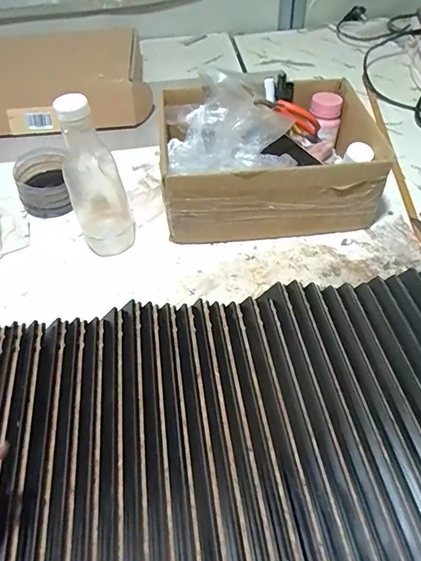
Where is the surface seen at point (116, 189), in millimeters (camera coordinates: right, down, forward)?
(-131, -127, 597)

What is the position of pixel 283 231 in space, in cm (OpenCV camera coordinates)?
(11.1, -7.4, 64.6)

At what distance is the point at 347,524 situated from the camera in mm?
365

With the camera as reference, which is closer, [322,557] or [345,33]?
[322,557]

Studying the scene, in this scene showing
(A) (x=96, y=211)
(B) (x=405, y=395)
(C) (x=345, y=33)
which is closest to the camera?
(B) (x=405, y=395)

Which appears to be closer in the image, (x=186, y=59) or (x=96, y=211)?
(x=96, y=211)

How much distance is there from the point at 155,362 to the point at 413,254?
16.08 inches

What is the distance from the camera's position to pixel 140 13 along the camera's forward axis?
1122 millimetres

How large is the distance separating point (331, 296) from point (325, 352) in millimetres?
79

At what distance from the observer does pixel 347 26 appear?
1.171m

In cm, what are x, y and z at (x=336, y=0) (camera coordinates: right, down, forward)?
(33.3, -74.1, 112.9)

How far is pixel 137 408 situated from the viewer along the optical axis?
449 millimetres

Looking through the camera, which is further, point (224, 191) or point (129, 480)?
point (224, 191)

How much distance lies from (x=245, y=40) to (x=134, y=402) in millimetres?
1067

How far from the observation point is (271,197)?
1.940 feet

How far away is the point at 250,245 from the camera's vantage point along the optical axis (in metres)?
0.647

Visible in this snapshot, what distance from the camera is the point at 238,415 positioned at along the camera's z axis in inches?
17.07

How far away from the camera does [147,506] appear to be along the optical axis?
1.262 feet

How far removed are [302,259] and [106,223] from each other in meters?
0.297

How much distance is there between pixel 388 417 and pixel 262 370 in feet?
0.436

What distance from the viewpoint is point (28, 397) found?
46.3 centimetres

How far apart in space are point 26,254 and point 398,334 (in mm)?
543

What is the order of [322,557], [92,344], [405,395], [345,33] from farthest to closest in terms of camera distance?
[345,33] > [92,344] > [405,395] > [322,557]
